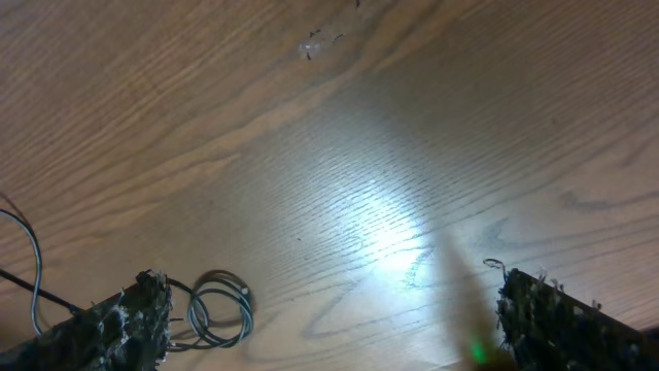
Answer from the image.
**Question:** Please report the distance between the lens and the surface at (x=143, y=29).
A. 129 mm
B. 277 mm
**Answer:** B

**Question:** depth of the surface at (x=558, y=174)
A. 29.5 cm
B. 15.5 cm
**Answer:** A

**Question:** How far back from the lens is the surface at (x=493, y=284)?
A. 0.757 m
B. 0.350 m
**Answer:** B

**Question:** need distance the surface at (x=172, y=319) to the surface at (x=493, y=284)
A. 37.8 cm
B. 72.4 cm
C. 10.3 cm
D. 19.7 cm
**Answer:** A

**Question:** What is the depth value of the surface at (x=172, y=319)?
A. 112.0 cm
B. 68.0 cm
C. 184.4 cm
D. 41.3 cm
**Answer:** D

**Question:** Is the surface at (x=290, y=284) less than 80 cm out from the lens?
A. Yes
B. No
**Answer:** A

